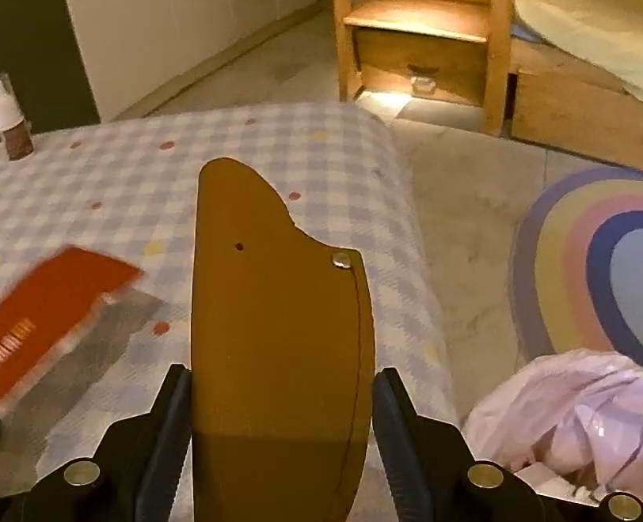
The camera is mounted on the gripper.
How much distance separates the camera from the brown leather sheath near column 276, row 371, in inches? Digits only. 4.9
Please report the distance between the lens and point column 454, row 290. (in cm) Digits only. 84.5
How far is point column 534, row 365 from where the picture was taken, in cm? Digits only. 39.7
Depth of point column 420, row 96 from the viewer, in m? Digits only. 1.422
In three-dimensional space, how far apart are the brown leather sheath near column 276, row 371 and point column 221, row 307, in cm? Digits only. 2.3
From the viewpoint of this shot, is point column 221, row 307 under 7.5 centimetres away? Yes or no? No
